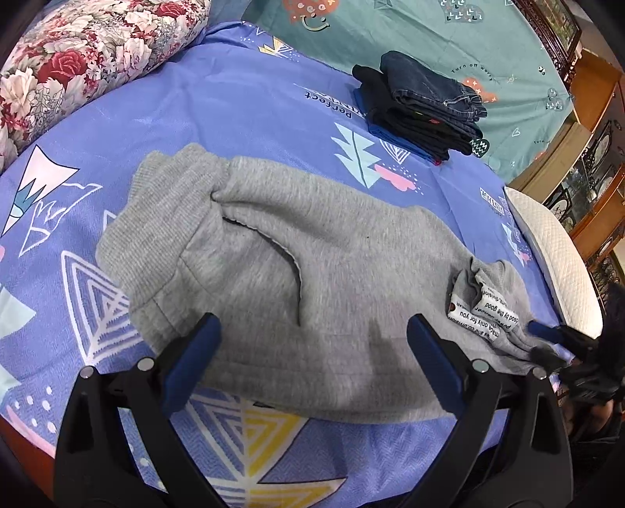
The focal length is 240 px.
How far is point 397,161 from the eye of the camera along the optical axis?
0.429 metres

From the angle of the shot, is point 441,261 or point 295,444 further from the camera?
point 441,261

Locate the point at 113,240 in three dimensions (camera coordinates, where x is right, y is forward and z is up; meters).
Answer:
(-0.091, 0.082, 0.004)

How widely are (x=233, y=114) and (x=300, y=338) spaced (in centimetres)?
30.9

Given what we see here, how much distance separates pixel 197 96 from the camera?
0.921 ft

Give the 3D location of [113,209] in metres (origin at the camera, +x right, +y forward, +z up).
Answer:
(-0.161, 0.143, 0.032)

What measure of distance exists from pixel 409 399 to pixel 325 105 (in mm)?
457

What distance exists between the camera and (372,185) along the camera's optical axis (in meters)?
0.329

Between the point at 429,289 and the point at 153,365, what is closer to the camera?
the point at 153,365

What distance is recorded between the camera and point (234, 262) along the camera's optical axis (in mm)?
131

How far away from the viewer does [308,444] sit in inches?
3.73

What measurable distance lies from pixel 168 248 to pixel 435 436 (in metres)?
0.203

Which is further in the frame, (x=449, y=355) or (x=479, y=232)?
(x=479, y=232)

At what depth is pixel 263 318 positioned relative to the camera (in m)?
0.127

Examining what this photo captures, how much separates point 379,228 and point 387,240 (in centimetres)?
1.5

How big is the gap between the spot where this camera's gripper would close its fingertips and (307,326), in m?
0.010

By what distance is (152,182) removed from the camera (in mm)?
99

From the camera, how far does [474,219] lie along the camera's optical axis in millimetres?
456

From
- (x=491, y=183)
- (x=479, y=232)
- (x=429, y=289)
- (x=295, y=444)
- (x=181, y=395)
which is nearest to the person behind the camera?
(x=181, y=395)

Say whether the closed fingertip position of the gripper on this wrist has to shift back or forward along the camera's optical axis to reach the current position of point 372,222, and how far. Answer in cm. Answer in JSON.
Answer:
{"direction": "forward", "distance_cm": 10.2}

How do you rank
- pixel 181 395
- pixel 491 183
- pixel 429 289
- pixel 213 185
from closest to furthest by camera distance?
pixel 181 395 < pixel 213 185 < pixel 429 289 < pixel 491 183

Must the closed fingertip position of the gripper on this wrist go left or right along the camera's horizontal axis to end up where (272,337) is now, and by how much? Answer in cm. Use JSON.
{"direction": "left", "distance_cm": 2.1}

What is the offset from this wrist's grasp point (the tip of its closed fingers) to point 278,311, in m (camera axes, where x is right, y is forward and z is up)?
(-0.019, 0.003, -0.001)

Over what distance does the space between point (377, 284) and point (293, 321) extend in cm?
8.4

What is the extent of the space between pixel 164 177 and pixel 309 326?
0.375 ft

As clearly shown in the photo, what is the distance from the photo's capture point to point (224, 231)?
127mm

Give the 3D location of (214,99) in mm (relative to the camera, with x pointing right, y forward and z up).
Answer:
(-150, 293, 229)
